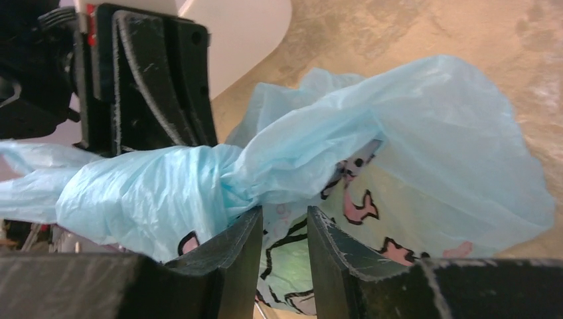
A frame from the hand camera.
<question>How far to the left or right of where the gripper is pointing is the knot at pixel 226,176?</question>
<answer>2.5 centimetres to the left, more or less.</answer>
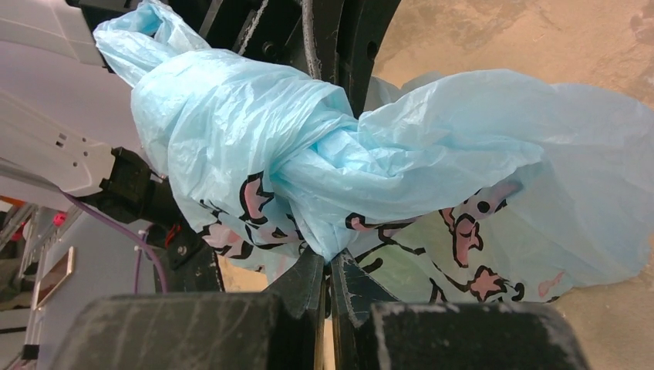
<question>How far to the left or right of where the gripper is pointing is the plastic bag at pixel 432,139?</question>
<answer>3.2 centimetres to the right, more or less.</answer>
